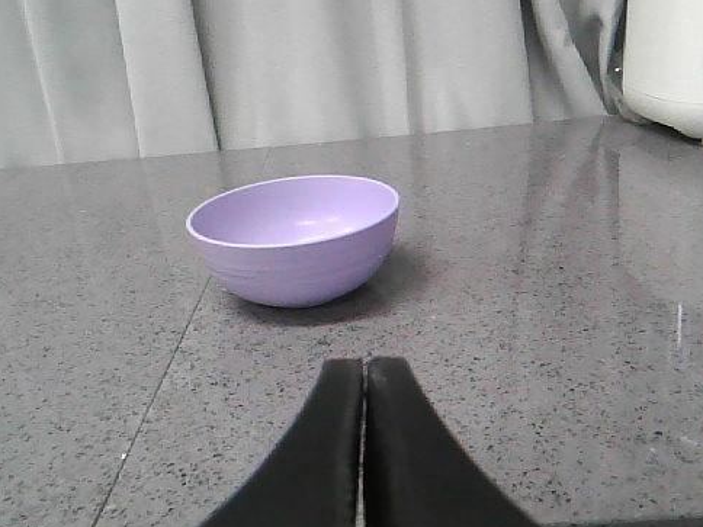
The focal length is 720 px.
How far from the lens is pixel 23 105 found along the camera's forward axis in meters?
0.86

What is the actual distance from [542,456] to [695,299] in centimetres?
17.2

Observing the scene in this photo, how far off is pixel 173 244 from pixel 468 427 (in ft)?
1.09

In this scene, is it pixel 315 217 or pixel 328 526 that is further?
pixel 315 217

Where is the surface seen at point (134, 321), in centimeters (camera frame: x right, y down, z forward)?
(-13.5, 3.6, 45.8)

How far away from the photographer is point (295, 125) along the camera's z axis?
86.7 cm

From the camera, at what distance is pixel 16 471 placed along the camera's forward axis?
0.33 m

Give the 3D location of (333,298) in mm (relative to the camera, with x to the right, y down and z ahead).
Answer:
(-11, 21, 437)

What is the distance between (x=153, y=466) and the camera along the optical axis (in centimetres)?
32.3

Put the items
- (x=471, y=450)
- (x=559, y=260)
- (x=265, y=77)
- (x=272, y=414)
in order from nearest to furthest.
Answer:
(x=471, y=450) < (x=272, y=414) < (x=559, y=260) < (x=265, y=77)

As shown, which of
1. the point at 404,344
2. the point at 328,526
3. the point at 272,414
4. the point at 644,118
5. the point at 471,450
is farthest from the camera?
the point at 644,118

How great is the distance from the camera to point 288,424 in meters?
0.34

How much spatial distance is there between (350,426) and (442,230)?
466 millimetres

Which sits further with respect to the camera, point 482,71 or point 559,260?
point 482,71

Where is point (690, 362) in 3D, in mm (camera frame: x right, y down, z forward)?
(166, 48, 356)

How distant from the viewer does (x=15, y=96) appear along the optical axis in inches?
33.80

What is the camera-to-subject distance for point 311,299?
16.76 inches

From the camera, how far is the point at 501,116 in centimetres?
85.5

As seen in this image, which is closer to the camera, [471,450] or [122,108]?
[471,450]

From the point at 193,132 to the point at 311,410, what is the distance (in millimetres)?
801

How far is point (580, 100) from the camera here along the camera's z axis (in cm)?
85.0

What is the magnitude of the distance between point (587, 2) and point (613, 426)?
672mm

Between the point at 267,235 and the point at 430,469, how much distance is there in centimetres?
42.9
